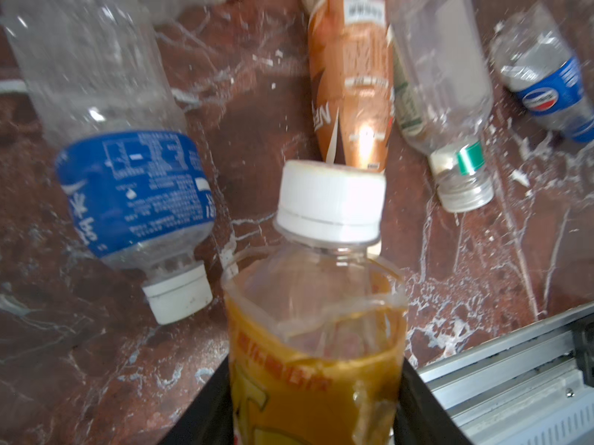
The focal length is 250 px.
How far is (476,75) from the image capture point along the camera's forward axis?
16.8 centimetres

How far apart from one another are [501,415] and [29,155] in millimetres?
433

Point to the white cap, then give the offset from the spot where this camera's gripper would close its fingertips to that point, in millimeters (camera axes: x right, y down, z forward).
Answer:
(331, 204), offset (4, -56, -21)

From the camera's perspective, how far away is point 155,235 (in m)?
0.120

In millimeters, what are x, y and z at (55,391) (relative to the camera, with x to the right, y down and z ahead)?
(-143, 94, 160)

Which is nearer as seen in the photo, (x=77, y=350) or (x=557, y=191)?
(x=77, y=350)

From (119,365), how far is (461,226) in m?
0.295

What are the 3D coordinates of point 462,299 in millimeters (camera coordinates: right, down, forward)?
(162, 71, 233)

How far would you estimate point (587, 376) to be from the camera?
0.859ft

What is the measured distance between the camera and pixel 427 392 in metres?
0.068

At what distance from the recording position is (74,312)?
0.163 meters

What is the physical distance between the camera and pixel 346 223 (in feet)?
0.243

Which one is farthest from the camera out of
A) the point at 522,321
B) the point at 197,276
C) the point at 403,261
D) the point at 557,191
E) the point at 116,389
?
the point at 557,191

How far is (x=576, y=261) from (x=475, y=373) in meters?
0.191

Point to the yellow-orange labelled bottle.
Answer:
(317, 347)

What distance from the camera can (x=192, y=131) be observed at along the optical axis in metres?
0.182

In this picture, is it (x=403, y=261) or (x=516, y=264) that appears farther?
(x=516, y=264)

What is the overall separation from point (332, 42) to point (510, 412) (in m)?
0.357

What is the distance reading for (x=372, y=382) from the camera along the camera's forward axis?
0.063 metres
